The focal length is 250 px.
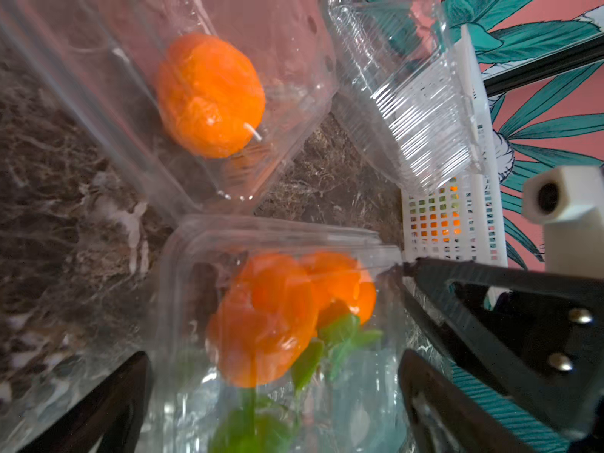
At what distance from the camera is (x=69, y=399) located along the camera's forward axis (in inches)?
3.77

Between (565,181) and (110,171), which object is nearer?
(110,171)

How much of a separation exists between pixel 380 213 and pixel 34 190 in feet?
1.130

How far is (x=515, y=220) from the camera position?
60.6cm

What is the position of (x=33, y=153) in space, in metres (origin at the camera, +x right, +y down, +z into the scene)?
(-0.110, -0.028, 0.091)

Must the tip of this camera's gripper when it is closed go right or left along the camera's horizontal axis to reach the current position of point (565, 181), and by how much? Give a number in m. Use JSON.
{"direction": "right", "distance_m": 0.165}

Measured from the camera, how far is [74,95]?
0.337 feet

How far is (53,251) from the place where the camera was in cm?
9.4

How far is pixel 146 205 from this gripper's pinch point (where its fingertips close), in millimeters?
96

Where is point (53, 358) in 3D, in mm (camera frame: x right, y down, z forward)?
(-101, 50, 93)

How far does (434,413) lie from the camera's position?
0.083 meters

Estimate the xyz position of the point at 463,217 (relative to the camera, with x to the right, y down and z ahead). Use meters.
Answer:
(0.199, -0.011, 0.345)

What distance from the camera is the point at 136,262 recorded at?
11.9cm

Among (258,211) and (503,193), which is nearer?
(258,211)

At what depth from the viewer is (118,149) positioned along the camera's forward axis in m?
0.115

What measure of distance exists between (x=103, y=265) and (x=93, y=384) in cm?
4.8

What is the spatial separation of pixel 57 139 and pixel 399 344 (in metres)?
0.388

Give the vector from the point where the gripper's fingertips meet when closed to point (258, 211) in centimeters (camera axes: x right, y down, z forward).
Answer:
(-2.2, -5.8, 9.0)

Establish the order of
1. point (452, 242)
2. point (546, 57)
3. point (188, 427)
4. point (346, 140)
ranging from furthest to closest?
point (546, 57) → point (452, 242) → point (346, 140) → point (188, 427)

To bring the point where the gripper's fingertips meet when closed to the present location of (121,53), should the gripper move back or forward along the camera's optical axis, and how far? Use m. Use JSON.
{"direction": "forward", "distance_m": 0.023}

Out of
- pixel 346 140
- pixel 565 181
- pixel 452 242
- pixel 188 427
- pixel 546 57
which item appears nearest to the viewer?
pixel 188 427

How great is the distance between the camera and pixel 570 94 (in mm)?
572

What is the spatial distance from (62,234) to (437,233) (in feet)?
1.293

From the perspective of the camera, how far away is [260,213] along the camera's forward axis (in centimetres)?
18.7

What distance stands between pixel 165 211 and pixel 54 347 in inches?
2.79

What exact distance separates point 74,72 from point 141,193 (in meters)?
0.058

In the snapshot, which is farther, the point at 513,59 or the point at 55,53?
the point at 513,59
